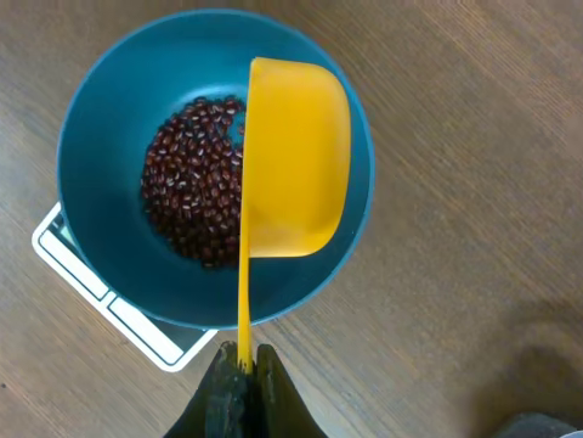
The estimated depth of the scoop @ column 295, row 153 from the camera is 11.2 centimeters.
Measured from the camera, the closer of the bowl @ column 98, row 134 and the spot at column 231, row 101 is the bowl @ column 98, row 134.
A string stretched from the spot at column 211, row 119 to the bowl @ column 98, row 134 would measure 7.4 centimeters.
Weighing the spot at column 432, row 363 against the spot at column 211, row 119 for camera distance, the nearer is the spot at column 211, row 119.
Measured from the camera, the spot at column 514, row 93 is 32.3 centimeters away.
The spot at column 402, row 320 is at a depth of 31.9 centimeters.
